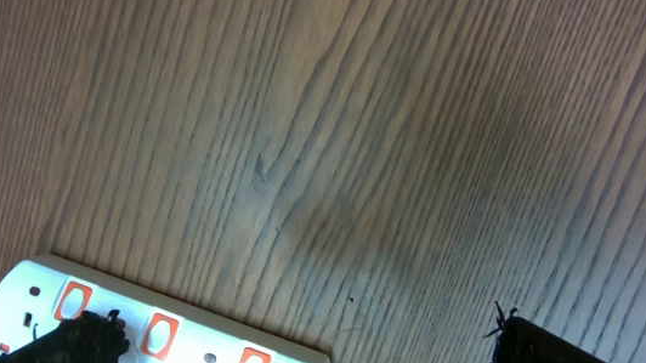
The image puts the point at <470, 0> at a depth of 20.6 cm.
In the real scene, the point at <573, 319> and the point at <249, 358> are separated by 17.2 cm, point to point.
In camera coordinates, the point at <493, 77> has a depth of 20.7 cm.
